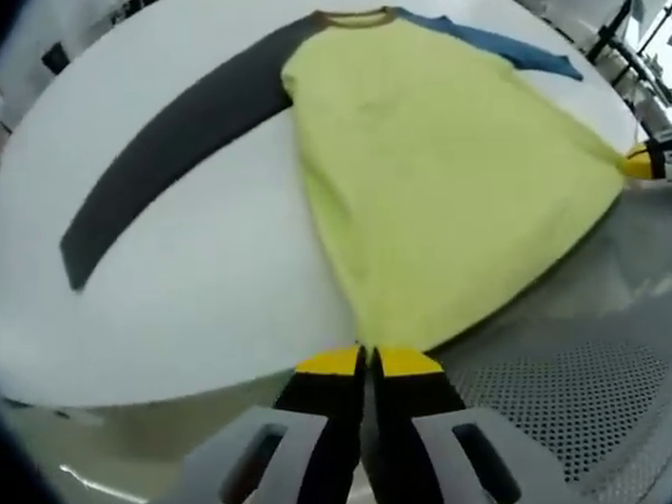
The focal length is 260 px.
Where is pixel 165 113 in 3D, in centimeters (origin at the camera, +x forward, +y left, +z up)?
(22.6, 20.3, 15.2)

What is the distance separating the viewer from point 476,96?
0.736ft

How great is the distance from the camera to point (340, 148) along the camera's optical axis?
18.7cm

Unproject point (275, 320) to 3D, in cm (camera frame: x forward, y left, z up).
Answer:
(16.8, 4.1, -4.6)

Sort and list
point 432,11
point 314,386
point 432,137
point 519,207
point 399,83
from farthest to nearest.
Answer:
point 432,11
point 399,83
point 432,137
point 519,207
point 314,386

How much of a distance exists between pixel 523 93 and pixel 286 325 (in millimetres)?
387

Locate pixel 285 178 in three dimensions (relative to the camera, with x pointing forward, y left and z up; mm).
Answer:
(198, 41, 57)

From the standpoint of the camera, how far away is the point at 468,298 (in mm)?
153

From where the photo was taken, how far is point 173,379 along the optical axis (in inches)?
6.07

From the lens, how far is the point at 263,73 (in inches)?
9.27

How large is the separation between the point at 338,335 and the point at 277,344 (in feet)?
0.133

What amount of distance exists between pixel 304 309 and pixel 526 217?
0.183 meters

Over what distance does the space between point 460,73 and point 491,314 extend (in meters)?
0.276

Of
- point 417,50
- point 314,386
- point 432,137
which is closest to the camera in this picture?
point 314,386

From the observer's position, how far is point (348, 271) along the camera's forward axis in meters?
0.160

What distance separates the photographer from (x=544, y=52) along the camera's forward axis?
293mm

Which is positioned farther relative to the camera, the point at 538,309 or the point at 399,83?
the point at 399,83

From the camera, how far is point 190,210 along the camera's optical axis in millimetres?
192

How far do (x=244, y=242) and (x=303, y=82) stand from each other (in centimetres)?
16.0

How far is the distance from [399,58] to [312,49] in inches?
4.12

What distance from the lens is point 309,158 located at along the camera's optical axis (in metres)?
0.188

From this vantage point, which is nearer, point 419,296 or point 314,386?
point 314,386

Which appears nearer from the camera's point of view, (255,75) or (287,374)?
(287,374)
